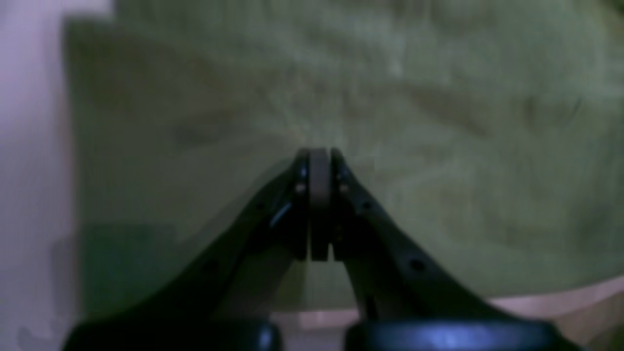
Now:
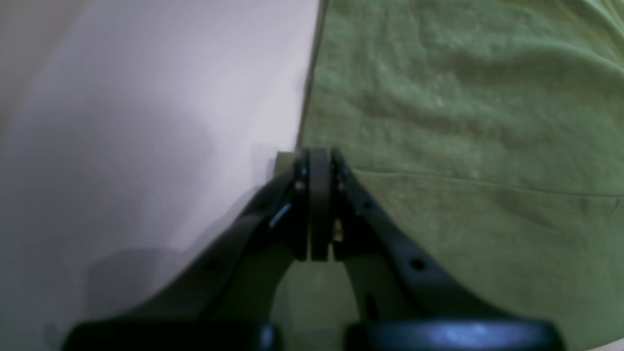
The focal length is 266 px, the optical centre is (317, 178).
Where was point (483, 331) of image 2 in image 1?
on the gripper
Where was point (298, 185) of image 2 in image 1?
on the gripper
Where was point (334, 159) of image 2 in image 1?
on the gripper
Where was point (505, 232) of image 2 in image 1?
[439, 149]
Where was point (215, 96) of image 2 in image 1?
out of view
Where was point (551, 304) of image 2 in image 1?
[491, 236]
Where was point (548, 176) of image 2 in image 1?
[492, 78]
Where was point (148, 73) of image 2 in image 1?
out of view
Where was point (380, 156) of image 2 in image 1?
[268, 44]
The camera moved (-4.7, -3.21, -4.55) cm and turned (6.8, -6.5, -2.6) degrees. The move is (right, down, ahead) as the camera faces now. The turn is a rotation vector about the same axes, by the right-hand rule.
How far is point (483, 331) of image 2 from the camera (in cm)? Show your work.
Same point in image 1: it moves with the camera, so can't triangulate
Depth ≈ 3.8 cm
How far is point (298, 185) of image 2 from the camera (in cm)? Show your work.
Same point in image 1: it moves with the camera, so can't triangulate
Depth ≈ 9.6 cm
